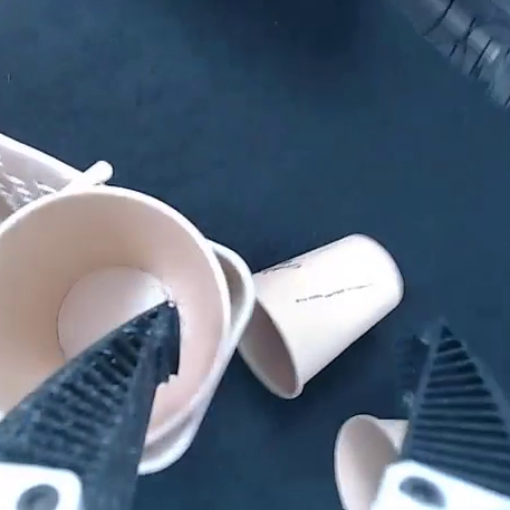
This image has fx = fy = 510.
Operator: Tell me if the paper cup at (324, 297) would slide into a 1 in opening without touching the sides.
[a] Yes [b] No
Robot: b
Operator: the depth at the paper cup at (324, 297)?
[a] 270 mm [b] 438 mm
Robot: a
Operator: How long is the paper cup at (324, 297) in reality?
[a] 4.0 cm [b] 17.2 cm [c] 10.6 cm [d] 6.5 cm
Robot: c
